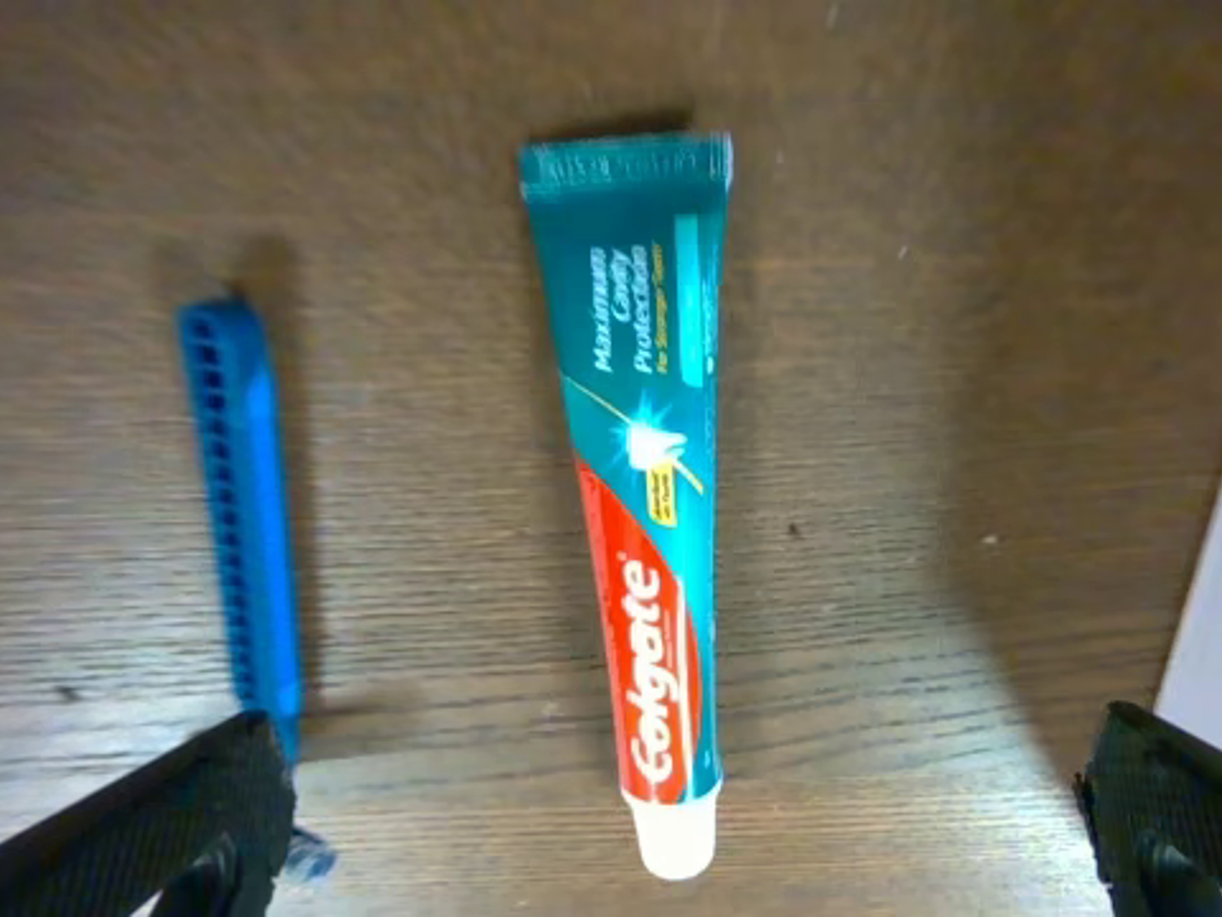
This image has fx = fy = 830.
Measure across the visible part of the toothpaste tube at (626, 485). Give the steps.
True size ≈ 12.5 cm
Opposite edges: (626, 141), (626, 801)
Size in the image = 801 - 141 = 660 px
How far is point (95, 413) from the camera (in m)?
0.150
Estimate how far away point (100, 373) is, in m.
0.147
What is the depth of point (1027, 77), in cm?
13.7
